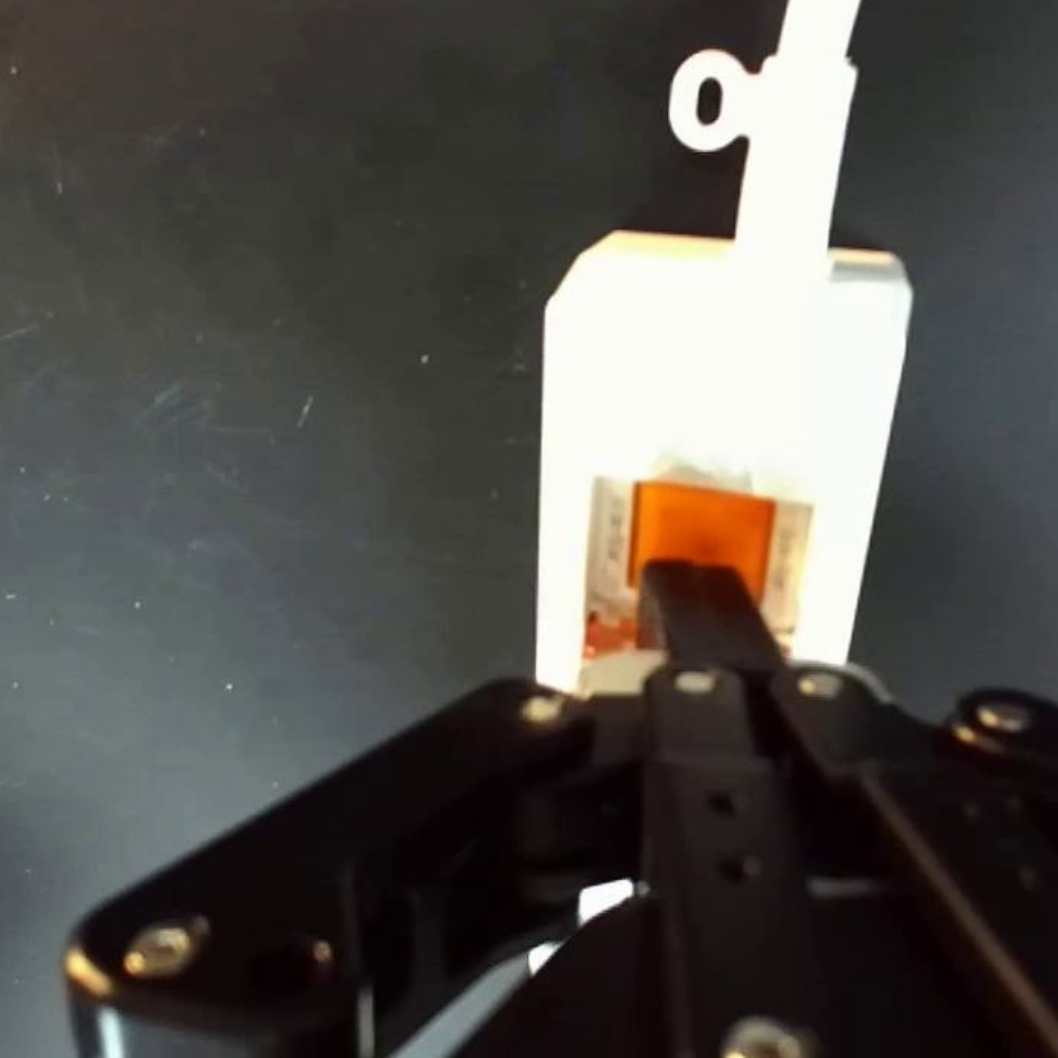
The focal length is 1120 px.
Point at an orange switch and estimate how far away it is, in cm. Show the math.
Position in the image: (705, 519)
Edges: (629, 532), (772, 548)
Apparent span = sqrt((772 - 629)^2 + (548 - 532)^2) = 144 px
True span: about 2.2 cm
Depth = focal length * true span / apparent span = 1120 * 2.2 / 144 = 17.1 cm
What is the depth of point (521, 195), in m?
0.196
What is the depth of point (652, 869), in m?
0.092
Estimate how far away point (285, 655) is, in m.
0.266
